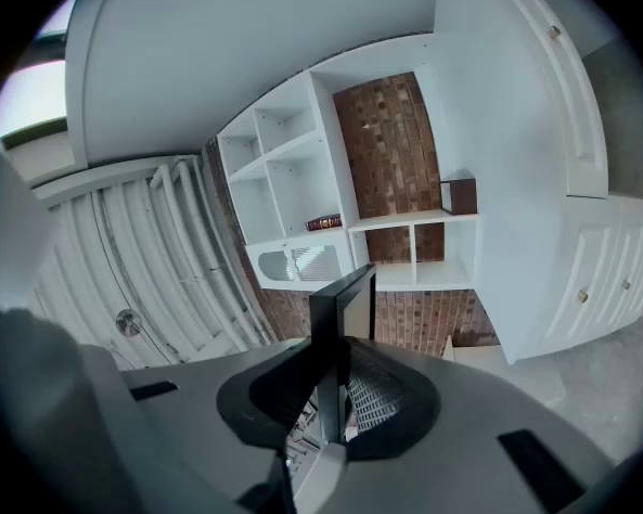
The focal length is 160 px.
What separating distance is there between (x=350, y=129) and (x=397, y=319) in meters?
1.25

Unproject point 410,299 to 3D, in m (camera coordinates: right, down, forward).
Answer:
(0.587, 0.286, 0.981)

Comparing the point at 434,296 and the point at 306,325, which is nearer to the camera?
the point at 434,296

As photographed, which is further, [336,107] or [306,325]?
[306,325]

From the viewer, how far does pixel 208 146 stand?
123.0 cm

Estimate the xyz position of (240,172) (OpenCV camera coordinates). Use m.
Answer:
(-0.449, -0.458, 0.792)

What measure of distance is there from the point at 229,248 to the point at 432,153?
5.937 feet

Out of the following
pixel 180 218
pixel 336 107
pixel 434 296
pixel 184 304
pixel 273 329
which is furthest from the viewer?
pixel 273 329

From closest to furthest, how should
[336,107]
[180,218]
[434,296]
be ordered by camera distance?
[336,107]
[434,296]
[180,218]

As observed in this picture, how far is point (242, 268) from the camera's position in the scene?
5.335 feet

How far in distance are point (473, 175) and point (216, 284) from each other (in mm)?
1940

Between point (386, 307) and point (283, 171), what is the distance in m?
1.08

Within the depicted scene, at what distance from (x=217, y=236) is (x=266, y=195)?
0.71 m

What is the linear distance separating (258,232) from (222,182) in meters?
0.77

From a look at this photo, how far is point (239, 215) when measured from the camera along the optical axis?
0.91 meters

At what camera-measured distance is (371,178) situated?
2.640 ft

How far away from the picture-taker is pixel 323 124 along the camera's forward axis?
529mm

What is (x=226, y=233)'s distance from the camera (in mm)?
1533

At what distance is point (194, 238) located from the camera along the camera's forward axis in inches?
49.72

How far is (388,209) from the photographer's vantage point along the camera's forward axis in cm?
83.0

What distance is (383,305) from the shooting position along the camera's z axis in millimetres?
1078

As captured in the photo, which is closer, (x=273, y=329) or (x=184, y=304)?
(x=184, y=304)

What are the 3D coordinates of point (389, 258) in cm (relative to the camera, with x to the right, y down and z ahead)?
(41.0, 1.0, 93.5)
